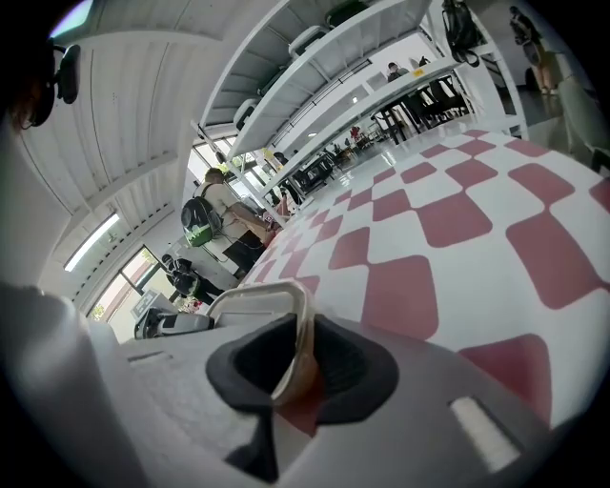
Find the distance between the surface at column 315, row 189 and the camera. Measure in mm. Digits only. 1900
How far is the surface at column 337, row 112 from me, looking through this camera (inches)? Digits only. 204.9
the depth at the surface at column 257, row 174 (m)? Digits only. 6.942
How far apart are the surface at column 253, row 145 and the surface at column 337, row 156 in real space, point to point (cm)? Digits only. 661.1
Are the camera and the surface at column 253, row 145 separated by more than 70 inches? No
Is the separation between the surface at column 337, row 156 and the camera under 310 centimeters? No
